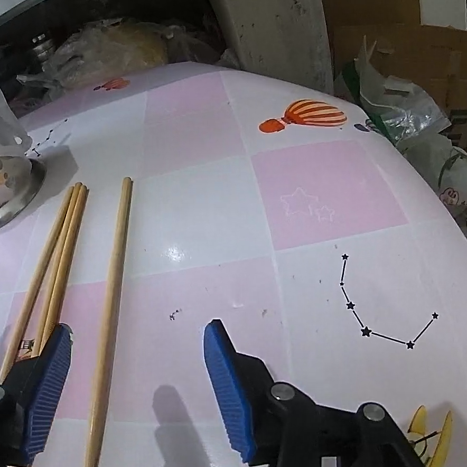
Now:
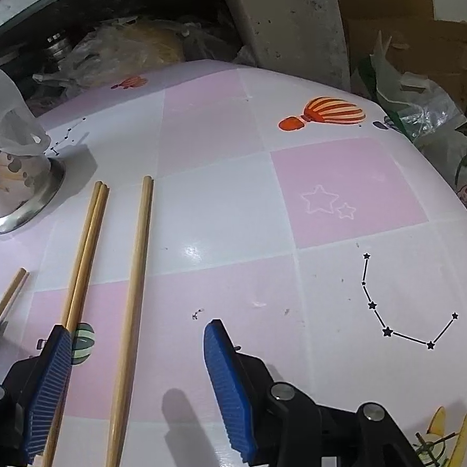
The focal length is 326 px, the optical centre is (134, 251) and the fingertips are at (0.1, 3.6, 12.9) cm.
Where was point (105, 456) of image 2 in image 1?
[84, 455]
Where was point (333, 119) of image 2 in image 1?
[314, 121]
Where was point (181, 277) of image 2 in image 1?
[159, 278]
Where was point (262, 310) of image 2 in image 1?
[241, 311]
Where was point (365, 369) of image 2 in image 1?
[344, 368]
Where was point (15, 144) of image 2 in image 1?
out of view
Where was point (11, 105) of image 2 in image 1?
out of view
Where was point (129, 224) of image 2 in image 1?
[108, 225]
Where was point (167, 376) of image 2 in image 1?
[145, 377]
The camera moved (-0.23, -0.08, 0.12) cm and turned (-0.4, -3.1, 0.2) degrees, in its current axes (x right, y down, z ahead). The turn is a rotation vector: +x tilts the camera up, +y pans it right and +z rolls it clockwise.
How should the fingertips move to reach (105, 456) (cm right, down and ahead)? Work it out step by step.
Match in image 1: (84, 455)
Lens distortion: too large to triangulate
Estimated depth ~ 15.4 cm
Right of the camera ~ -1.6 cm
Down from the camera ~ 11.4 cm
Offset = (right, down, depth) - fingertips = (-1.6, 11.4, 15.4) - (0.1, 3.6, 12.9) = (-1.7, 7.8, 2.5) cm
Would closing now pinch that exact spot? no
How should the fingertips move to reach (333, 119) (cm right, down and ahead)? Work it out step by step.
Match in image 1: (314, 121)
Lens distortion: too large to triangulate
Estimated depth ~ 22.8 cm
Right of the camera ~ 17.4 cm
Down from the camera ~ -11.5 cm
Offset = (right, down, depth) - fingertips = (17.4, -11.5, 22.8) - (0.1, 3.6, 12.9) = (17.3, -15.1, 9.9) cm
Would closing now pinch that exact spot? no
